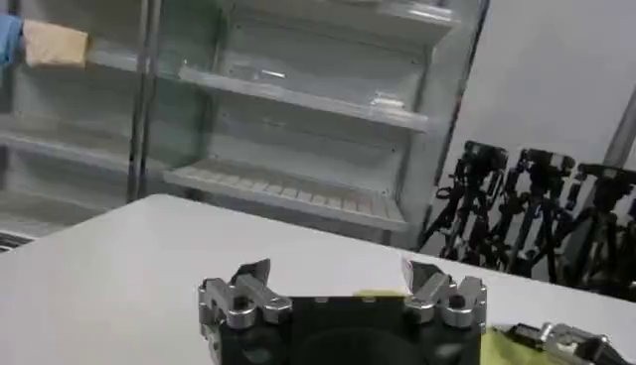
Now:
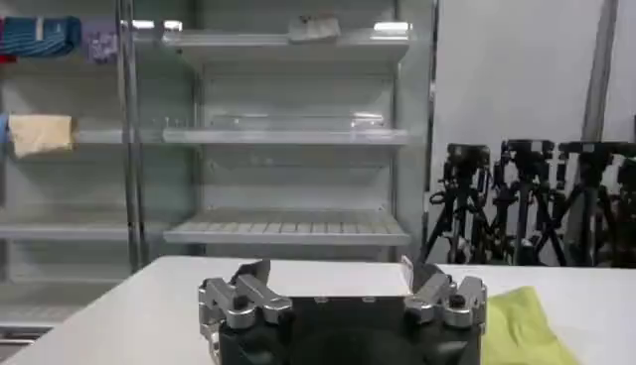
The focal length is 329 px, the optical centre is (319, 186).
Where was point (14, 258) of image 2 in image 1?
[14, 168]
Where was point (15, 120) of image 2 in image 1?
[30, 26]
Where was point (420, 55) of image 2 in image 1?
[459, 42]
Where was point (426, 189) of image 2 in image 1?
[435, 182]
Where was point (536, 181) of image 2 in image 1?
[547, 196]
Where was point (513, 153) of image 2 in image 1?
[530, 163]
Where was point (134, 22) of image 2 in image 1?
out of view
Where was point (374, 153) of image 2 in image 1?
[389, 134]
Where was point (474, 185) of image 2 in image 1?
[484, 188]
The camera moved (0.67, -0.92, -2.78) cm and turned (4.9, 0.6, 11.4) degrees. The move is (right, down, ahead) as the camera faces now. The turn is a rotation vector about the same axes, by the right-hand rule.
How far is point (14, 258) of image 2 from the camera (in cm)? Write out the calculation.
In image 1: (14, 168)
Lens distortion: small
Corrected for the turn = (14, 168) rotated by (-4.9, -0.6, -11.4) degrees = (11, 258)
Shift in x = 11 - 14 = -3 px, too small to triangulate
Depth: about 154.9 cm
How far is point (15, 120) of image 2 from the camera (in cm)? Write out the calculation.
In image 1: (30, 26)
Lens distortion: small
Corrected for the turn = (30, 26) rotated by (-4.9, -0.6, -11.4) degrees = (10, 116)
Shift in x = 10 - 15 = -5 px, too small to triangulate
Depth: about 118.1 cm
